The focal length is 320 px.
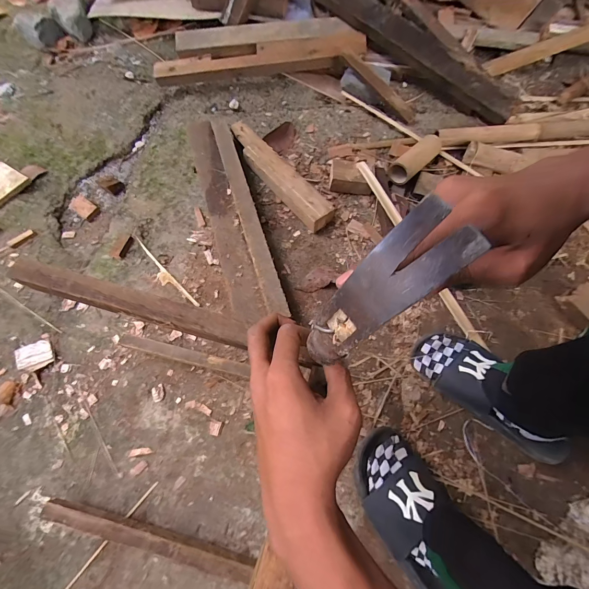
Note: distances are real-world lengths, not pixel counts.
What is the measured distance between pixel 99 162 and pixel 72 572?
849 mm

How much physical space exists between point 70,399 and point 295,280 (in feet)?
1.554

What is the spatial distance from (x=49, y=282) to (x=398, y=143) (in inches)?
30.90

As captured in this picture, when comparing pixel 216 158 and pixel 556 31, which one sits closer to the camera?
pixel 216 158

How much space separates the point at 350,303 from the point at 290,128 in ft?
2.527

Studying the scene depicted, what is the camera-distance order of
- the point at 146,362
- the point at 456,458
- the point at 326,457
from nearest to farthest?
the point at 326,457, the point at 456,458, the point at 146,362

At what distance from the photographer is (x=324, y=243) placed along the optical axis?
27.11 inches

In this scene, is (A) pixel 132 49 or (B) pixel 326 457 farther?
(A) pixel 132 49

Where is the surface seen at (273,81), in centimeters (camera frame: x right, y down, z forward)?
(-5.8, -60.0, 89.0)

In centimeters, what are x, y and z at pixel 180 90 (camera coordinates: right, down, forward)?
(-32.2, -57.5, 89.2)

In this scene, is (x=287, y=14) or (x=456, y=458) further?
(x=287, y=14)

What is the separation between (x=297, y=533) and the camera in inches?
7.89

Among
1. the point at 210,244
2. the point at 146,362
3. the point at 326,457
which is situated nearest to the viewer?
the point at 326,457

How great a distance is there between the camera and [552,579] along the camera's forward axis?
0.464 meters

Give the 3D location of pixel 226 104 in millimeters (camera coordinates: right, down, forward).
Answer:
(-185, -516, 857)

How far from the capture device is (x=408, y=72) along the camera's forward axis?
2.769 feet

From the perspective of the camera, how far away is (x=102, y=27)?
0.979 metres

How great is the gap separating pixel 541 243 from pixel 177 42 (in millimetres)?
1033

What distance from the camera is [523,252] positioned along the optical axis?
191mm

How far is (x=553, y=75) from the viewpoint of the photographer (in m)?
0.915

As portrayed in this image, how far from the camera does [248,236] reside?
63.5 centimetres

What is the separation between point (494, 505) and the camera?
0.497 metres

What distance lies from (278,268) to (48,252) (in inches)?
20.46
